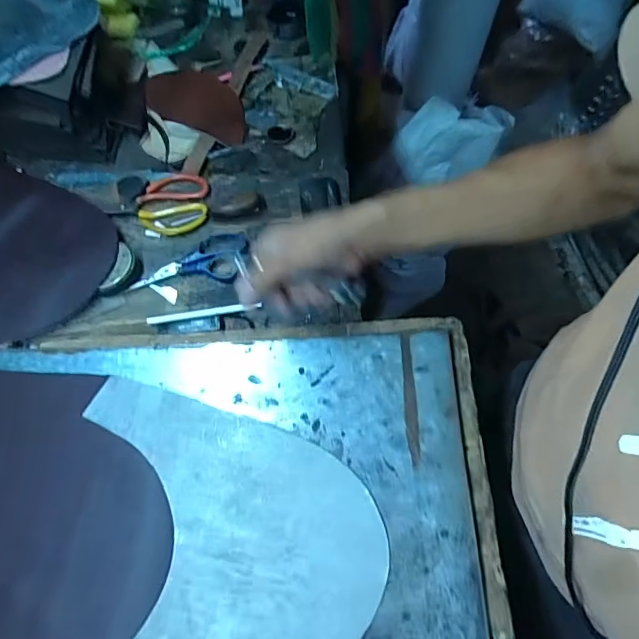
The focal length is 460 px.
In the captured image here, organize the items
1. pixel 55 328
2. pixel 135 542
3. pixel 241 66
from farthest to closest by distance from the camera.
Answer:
pixel 241 66 > pixel 55 328 > pixel 135 542

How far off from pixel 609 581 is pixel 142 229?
2.067 feet

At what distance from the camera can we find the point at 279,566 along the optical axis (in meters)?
0.432

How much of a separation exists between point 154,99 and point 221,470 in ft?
2.052

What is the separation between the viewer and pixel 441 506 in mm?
440

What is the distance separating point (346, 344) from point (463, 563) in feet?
0.779

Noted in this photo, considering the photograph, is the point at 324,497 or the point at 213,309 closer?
the point at 324,497

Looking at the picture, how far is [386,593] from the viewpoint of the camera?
415 mm

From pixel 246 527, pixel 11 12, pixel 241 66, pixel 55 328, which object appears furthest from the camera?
pixel 241 66

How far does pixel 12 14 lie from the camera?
657 mm

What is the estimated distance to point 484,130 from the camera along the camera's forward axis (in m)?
1.004

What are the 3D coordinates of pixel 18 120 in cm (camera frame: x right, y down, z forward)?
(-44.0, -29.0, 67.3)

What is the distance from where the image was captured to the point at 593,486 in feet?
1.057

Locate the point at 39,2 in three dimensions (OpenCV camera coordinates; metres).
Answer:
(-0.413, -0.469, 0.681)

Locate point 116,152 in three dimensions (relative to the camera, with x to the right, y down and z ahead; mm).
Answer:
(-317, -261, 720)

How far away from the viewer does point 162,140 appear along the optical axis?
0.733 meters

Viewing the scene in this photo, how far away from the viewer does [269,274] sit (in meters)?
0.443

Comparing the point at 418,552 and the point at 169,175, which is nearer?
the point at 418,552

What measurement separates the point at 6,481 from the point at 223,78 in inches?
26.24

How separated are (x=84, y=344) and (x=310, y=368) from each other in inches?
10.88

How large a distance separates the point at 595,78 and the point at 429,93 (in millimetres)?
1256

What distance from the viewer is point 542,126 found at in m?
1.440

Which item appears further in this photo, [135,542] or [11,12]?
[11,12]
